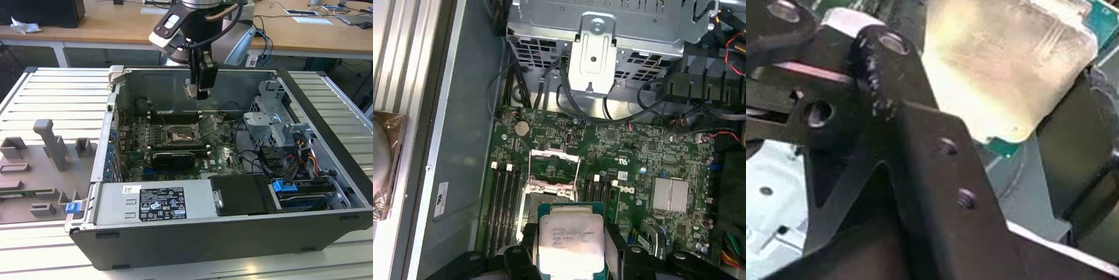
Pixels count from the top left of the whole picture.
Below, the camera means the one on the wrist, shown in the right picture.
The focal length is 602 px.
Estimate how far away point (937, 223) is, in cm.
7.2
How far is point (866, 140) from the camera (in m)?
0.097
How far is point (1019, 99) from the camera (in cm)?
15.1
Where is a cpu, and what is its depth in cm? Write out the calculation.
Location: (1003, 49)
Edges: (926, 4), (1070, 88)
Apparent size = √((1070 - 926)² + (88 - 4)²) = 167 px
True size ≈ 4.1 cm
Depth = focal length × true size / apparent size = 602 × 4.1 / 167 = 14.8 cm
